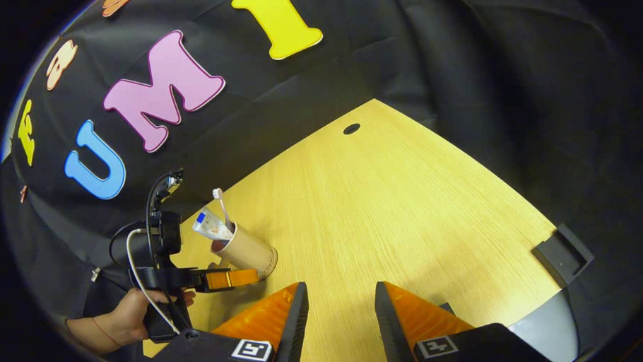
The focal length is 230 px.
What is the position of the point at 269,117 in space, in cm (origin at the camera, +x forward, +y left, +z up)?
(66.4, 16.3, 22.5)

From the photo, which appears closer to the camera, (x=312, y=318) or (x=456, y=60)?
(x=312, y=318)

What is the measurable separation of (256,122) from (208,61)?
0.274 metres

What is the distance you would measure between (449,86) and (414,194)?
0.420 meters

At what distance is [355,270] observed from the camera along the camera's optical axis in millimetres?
291

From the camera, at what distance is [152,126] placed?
1.831 ft

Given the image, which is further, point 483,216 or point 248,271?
point 248,271

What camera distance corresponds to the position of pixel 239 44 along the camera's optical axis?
0.489 m

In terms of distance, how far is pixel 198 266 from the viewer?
55.2cm

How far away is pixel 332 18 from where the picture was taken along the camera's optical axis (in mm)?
478

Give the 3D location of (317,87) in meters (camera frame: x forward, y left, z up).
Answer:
(0.632, 0.015, 0.322)

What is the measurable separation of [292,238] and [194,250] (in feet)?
1.470

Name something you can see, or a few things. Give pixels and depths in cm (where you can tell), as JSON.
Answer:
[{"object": "cup", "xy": [246, 253], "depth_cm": 35.2}, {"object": "black socket box", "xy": [561, 253]}]

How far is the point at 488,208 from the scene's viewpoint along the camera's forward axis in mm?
235

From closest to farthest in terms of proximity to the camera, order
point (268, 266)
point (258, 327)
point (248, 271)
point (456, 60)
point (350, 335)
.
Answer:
point (258, 327)
point (350, 335)
point (248, 271)
point (268, 266)
point (456, 60)

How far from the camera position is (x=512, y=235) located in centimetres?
18.9

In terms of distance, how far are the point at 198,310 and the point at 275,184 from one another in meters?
0.437

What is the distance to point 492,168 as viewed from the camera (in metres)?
0.544
